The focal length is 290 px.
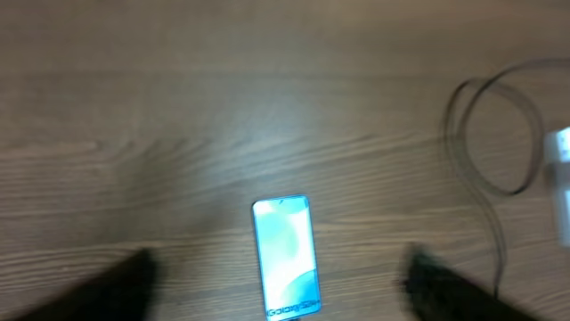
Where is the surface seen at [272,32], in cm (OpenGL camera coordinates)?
(-1.8, 18.1, -40.7)

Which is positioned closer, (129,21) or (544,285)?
(129,21)

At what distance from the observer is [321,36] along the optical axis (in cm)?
42.6

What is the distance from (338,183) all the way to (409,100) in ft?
0.59

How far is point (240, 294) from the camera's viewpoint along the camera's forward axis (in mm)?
371

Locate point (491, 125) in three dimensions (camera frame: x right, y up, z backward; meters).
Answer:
(0.353, 0.062, -0.494)

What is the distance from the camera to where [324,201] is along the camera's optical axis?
408 millimetres

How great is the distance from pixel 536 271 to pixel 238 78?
593 millimetres

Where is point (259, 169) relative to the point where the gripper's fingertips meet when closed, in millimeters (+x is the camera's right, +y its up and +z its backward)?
(-34, 22, -293)

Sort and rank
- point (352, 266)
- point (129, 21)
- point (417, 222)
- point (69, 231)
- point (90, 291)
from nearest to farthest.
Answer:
point (90, 291), point (69, 231), point (129, 21), point (352, 266), point (417, 222)

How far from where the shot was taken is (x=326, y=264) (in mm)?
402

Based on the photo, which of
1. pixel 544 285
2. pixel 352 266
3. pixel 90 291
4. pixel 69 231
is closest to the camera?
pixel 90 291

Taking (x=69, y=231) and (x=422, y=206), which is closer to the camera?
(x=69, y=231)

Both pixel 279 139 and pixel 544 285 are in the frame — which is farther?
pixel 544 285

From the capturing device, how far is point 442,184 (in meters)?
0.46

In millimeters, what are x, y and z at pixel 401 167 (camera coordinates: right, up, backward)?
(177, -9, -443)

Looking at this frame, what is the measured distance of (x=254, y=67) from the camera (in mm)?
397

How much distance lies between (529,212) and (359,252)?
33.4cm

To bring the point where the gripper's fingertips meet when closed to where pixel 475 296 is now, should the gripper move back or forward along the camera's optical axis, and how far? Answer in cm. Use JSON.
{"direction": "back", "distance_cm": 3.1}

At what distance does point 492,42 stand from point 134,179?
619 millimetres

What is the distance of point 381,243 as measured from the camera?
426 millimetres

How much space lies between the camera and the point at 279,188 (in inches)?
15.47

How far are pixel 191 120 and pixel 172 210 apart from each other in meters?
0.12

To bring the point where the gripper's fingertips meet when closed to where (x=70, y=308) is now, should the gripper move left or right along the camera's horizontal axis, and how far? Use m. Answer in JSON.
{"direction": "left", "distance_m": 0.043}

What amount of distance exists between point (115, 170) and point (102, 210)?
49mm

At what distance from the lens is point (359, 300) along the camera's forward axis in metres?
0.41

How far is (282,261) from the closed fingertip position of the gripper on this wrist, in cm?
29.8
